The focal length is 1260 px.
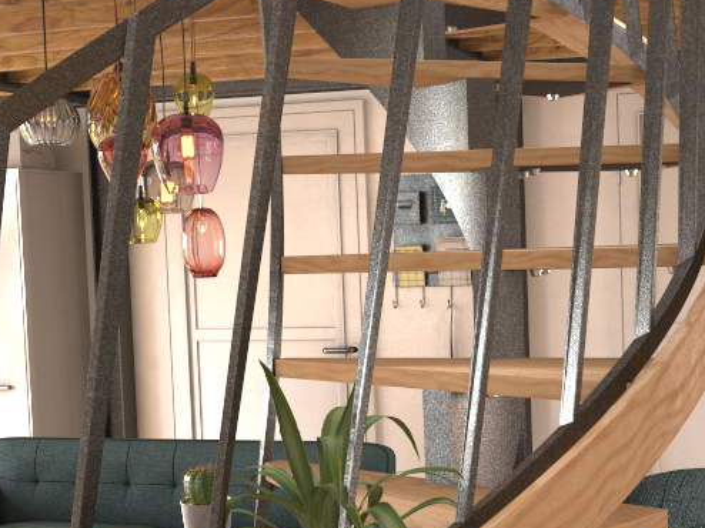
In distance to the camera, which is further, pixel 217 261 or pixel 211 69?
pixel 211 69

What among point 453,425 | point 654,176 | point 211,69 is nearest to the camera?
point 654,176

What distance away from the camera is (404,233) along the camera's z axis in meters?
6.47

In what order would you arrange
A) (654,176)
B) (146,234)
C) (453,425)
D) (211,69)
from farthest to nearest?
(211,69) > (146,234) > (453,425) > (654,176)

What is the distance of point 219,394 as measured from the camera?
6873 millimetres

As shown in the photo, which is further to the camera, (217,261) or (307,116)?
(307,116)

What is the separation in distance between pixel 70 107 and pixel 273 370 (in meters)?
1.64

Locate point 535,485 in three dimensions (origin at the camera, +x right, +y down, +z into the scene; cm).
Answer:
(29, 35, 196)

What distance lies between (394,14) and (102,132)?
1.24m

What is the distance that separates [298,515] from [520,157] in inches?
44.8

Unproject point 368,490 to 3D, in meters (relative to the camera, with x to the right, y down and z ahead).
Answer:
(0.03, 0.41, 2.29)

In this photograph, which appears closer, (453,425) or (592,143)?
(592,143)

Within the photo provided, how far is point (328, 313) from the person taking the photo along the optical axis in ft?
21.8

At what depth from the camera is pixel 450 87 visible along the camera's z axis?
3.16 m

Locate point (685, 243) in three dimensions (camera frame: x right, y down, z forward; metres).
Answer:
(0.64, -0.04, 2.39)

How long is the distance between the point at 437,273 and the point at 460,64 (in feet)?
11.1

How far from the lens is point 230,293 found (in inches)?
269

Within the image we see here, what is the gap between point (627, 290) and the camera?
6049 mm

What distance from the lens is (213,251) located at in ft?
13.9

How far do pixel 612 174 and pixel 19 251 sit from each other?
9.87ft

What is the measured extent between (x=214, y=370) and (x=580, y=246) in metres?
4.93

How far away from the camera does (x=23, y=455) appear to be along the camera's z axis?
18.4 feet

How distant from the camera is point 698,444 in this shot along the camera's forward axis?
235 inches
